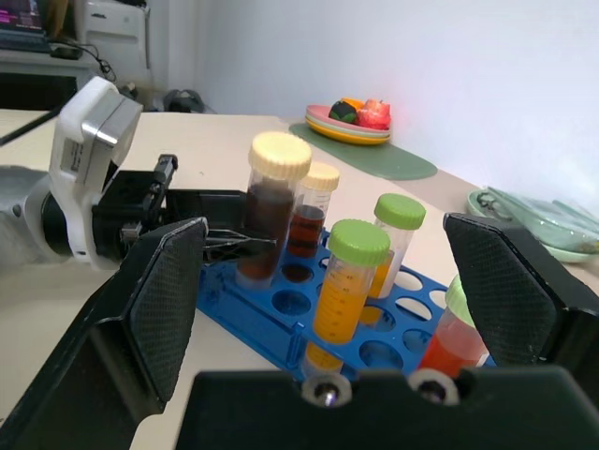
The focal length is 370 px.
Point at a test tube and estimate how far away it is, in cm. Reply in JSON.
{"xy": [279, 155], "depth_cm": 20.7}
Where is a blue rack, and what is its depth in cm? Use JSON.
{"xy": [271, 319], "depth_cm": 24.4}
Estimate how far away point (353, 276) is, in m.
0.204
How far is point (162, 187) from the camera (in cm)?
23.6
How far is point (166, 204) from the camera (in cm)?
23.9
